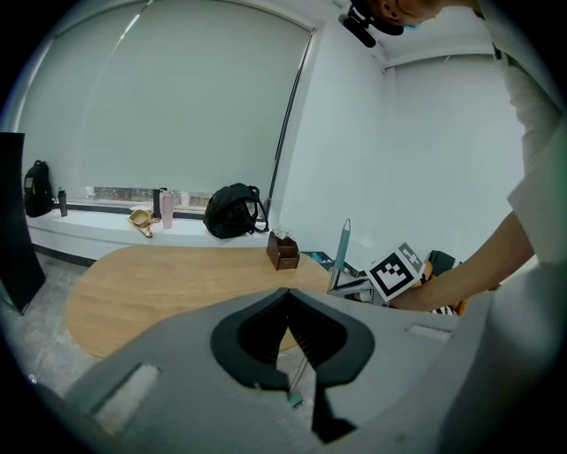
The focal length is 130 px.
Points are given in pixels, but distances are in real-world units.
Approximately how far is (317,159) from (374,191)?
82.0 cm

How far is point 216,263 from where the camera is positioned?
492 mm

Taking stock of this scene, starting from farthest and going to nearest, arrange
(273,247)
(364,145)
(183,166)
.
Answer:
1. (364,145)
2. (183,166)
3. (273,247)

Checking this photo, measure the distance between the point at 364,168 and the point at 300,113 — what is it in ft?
2.710

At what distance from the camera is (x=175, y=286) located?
0.327 metres

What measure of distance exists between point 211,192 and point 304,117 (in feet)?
2.890

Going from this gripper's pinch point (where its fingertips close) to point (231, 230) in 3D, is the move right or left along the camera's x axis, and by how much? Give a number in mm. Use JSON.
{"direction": "left", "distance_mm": 358}

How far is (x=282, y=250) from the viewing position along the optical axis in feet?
1.884

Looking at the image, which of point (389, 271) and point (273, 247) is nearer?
point (389, 271)

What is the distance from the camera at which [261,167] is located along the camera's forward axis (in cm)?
104.6

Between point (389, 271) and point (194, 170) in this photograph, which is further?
point (194, 170)

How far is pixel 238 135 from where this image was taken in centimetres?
87.6

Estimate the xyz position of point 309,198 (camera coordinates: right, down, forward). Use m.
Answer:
(0.192, -0.203, 1.034)

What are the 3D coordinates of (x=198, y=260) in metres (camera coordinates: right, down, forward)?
(-0.348, 0.147, 0.478)

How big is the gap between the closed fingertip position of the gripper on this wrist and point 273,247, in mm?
488

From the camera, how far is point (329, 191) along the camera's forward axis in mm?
1092

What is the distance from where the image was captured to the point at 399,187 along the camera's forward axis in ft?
3.482

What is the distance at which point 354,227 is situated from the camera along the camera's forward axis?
1424mm

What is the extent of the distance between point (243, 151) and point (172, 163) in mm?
536

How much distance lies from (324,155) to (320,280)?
2.941 feet

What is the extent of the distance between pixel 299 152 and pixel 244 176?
45.6 centimetres

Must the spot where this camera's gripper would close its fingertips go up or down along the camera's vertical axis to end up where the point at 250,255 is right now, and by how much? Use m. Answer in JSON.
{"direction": "down", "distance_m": 0.096}

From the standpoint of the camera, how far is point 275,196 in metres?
1.094

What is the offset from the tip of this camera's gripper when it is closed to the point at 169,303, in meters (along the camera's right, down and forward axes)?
(-0.325, 0.166, 0.158)

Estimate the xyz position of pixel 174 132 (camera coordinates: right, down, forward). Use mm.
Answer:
(-778, -641, 668)

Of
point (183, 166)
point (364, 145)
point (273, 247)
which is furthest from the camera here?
point (364, 145)

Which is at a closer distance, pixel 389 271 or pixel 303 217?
pixel 389 271
